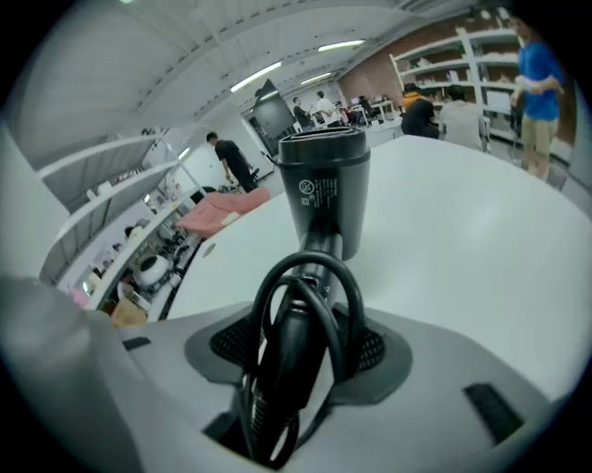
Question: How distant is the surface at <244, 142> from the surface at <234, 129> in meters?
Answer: 0.58 m.

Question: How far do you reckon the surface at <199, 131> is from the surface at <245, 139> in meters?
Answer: 1.69 m.

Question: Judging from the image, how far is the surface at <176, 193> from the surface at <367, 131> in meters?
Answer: 3.13 m.

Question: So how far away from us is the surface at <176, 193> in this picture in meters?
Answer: 1.30 m.

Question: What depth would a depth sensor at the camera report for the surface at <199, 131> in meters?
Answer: 3.54 m.

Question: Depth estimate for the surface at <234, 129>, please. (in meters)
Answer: 3.86 m.

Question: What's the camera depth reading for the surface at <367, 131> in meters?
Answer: 2.03 m.

